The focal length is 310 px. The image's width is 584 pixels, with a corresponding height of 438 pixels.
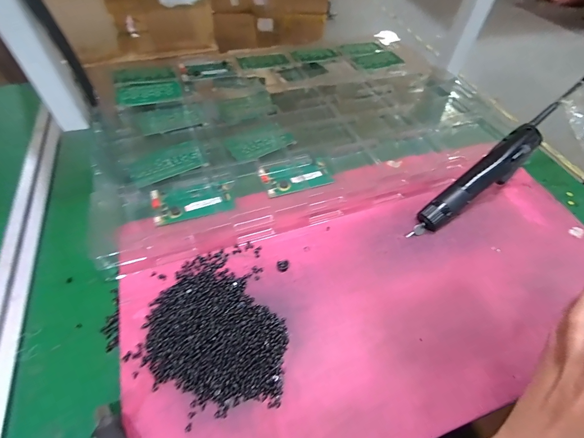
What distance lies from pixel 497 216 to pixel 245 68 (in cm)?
52.0

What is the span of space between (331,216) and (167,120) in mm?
329

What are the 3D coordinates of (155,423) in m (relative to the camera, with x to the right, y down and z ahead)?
(-0.123, 0.183, 0.275)

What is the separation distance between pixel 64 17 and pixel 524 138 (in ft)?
3.352

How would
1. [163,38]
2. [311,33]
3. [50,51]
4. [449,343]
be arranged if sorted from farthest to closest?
[311,33], [163,38], [50,51], [449,343]

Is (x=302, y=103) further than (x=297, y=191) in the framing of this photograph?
Yes

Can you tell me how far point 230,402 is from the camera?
0.944 feet

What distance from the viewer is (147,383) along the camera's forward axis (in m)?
0.293

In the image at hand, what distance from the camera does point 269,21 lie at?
205.7 centimetres

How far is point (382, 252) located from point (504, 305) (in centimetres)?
15.0

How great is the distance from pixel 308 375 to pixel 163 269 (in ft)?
0.670

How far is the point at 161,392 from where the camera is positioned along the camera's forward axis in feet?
0.948

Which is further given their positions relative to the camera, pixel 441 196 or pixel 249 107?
pixel 249 107

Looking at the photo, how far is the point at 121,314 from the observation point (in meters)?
0.333

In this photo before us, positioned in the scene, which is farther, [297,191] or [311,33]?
[311,33]

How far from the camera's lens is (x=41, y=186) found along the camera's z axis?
0.442m

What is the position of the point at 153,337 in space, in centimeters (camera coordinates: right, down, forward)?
(-14.1, 12.1, 31.3)

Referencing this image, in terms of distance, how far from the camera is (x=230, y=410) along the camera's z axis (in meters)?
0.285

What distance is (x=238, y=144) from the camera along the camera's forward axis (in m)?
0.506

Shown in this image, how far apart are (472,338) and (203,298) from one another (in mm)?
300

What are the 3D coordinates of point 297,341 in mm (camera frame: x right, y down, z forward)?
(6, 130, 326)

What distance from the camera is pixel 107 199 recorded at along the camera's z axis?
39.2 centimetres

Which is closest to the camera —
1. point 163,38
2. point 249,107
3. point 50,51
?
point 50,51
